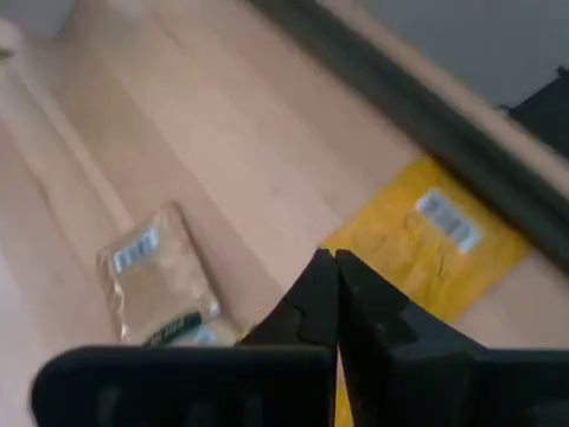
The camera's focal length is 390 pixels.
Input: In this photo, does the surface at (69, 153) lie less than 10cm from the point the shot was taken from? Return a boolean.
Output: False
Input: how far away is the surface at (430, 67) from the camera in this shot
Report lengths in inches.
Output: The surface at (430, 67) sits about 7.3in away.
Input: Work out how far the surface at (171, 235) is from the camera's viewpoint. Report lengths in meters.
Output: That's 0.222m.
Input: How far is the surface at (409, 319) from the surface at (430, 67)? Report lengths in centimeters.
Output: 15.7cm or so.
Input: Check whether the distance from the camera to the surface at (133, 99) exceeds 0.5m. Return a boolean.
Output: False
